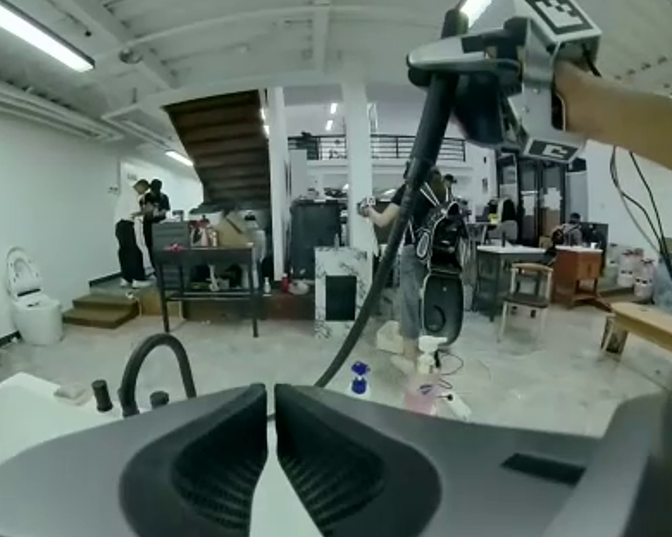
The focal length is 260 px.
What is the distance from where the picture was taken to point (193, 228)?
98.67 inches

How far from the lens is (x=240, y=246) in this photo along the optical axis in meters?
2.165

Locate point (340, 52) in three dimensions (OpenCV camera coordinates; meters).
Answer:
(0.169, -2.209, 2.263)

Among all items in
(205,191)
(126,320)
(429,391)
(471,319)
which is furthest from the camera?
(205,191)

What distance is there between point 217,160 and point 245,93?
3.908ft

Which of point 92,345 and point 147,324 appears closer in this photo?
point 92,345

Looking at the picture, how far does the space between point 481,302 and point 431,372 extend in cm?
299.6

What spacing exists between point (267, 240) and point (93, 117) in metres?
2.946

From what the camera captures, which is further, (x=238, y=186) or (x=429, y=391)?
(x=238, y=186)

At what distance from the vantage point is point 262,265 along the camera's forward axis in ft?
9.549

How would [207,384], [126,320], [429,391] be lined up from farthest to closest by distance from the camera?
[126,320]
[207,384]
[429,391]

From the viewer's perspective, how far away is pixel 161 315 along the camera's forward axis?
249.7 cm

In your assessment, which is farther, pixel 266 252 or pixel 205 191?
pixel 205 191

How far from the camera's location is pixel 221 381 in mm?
1551

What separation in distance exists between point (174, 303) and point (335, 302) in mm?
1760

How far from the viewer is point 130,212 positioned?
2.444 m

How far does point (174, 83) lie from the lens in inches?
81.62

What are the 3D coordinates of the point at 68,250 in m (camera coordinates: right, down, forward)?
(-3.229, -0.220, 2.102)

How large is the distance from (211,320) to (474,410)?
2.410 meters

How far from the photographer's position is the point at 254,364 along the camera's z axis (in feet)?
5.936

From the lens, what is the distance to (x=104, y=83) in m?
1.693

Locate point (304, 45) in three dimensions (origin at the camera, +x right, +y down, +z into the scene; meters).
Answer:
(-0.181, -2.174, 2.073)

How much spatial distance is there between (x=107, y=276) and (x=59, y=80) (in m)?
2.740
